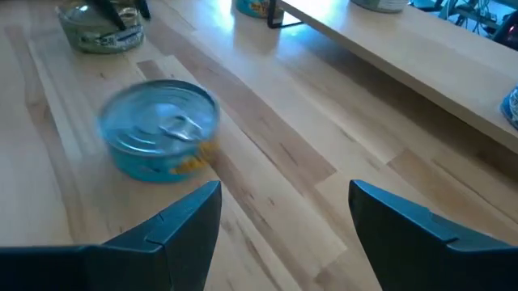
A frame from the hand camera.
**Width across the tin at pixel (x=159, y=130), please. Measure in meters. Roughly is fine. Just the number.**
0.08

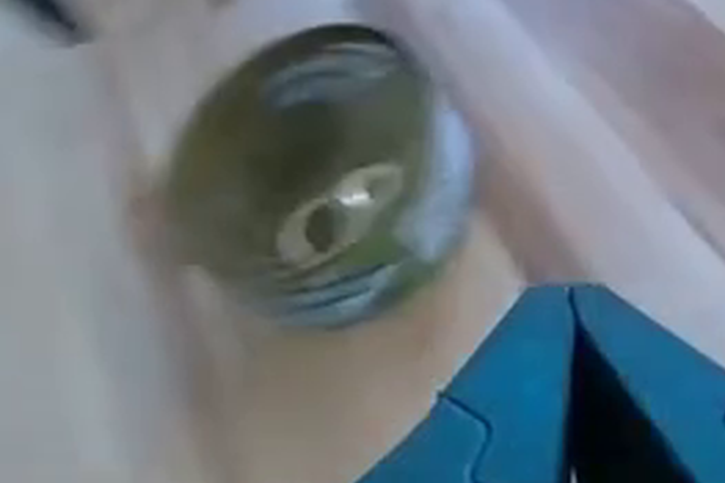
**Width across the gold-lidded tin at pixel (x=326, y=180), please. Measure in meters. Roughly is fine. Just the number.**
0.08

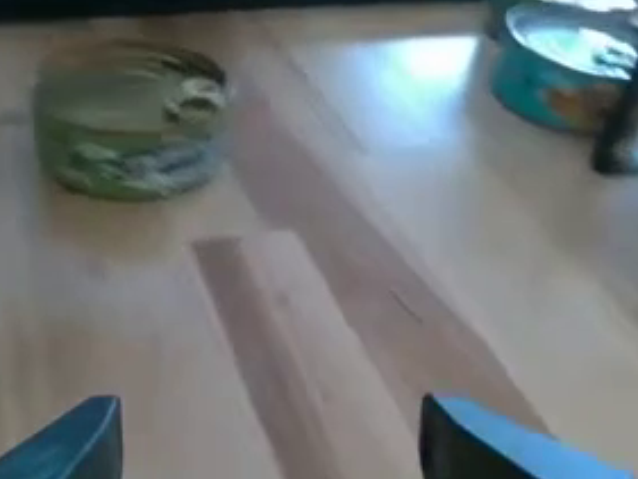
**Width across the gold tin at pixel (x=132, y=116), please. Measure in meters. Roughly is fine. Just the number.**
0.08

